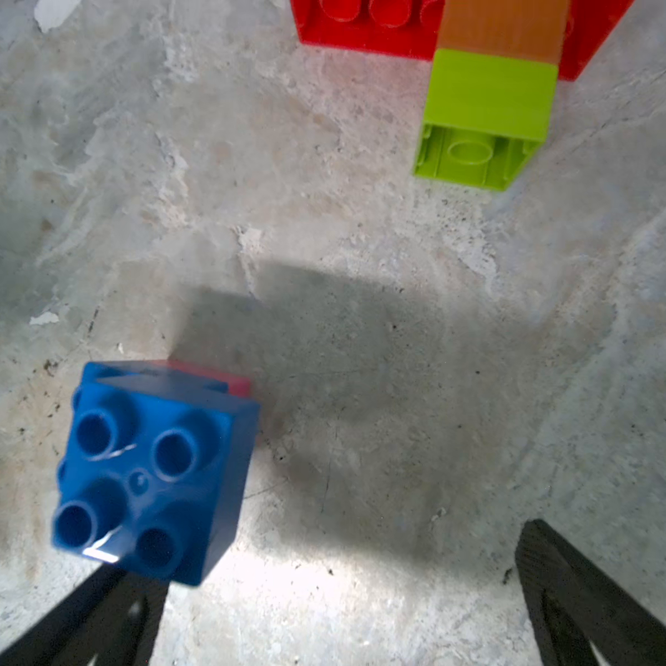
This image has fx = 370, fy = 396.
### What sign is the blue brick at pixel (154, 465)'s horizontal offset from centre if rightward counts as positive, positive or negative?
negative

### Suppose the blue brick at pixel (154, 465) and the small green lego brick at pixel (487, 114) switched positions. On which side of the blue brick at pixel (154, 465) would the small green lego brick at pixel (487, 114) then be, right or left?
left

### With y measured downward from the top of the image, whose center has the higher y number, the blue brick at pixel (154, 465) or the small green lego brick at pixel (487, 114)?
the blue brick

